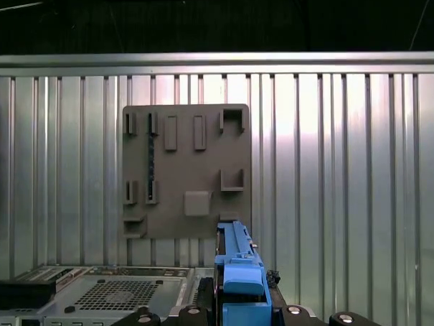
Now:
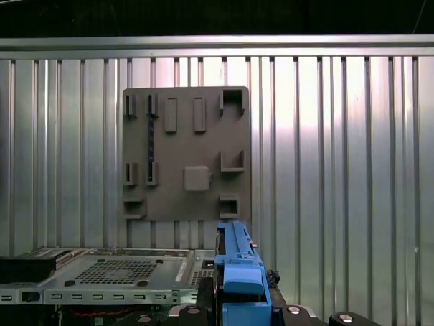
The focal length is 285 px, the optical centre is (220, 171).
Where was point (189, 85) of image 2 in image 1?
[189, 103]
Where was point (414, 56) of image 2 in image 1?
[414, 73]
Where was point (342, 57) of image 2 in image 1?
[342, 74]
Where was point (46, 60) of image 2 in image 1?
[46, 77]
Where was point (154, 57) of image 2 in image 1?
[154, 74]
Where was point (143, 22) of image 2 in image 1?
[143, 28]
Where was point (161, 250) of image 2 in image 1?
[161, 268]
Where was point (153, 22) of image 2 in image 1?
[153, 28]
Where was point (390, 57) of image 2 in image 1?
[390, 74]
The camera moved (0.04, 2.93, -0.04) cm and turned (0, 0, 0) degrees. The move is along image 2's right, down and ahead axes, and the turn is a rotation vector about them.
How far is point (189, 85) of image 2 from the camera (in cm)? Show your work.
In image 1: (189, 103)
Lens distortion: small
With the camera's turn undone = (189, 103) rotated by (0, 0, 0) degrees = (189, 103)
Shift in y = 103 - 85 = 18 px
Pixels from centre = 103 - 171 = -68 px
Depth = (focal length · move down - pixels from centre · move ahead) / shift = (285 · 2.93 - (-68) · (-0.04)) / 18 = (835.05 - 2.72) / 18 = 832.33 / 18 = 46.2 cm
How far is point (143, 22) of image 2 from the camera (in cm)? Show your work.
In image 1: (143, 28)
Lens distortion: small
With the camera's turn undone = (143, 28) rotated by (0, 0, 0) degrees = (143, 28)
Shift in y = 28 - 22 = 6 px, too small to triangulate
Estimated depth ≈ 127.7 cm
